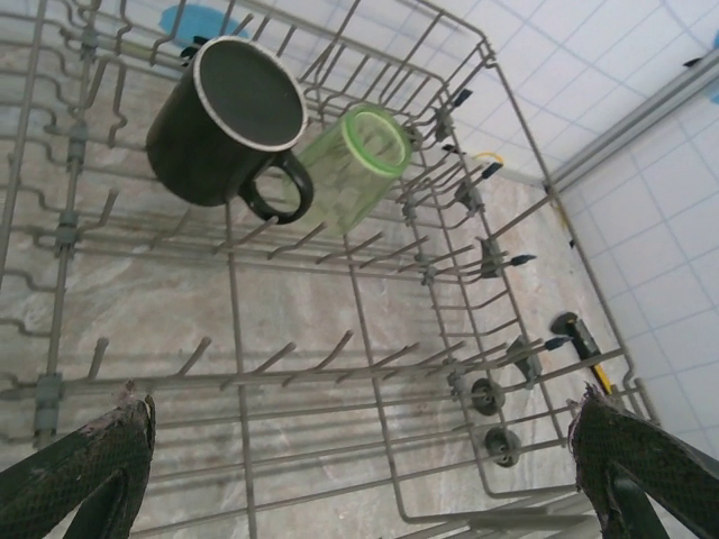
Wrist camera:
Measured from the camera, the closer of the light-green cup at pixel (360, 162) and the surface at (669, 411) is the light-green cup at pixel (360, 162).
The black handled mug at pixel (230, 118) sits 26.8 cm from the camera.
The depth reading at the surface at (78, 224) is 32.1 cm.
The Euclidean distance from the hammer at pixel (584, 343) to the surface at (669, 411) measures 19.8 cm.
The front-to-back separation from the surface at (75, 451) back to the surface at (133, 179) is 28.9 cm.
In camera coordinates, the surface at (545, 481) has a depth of 44.1 cm.
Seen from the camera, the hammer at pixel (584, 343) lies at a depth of 57.1 cm.
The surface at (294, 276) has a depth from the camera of 40.3 cm.
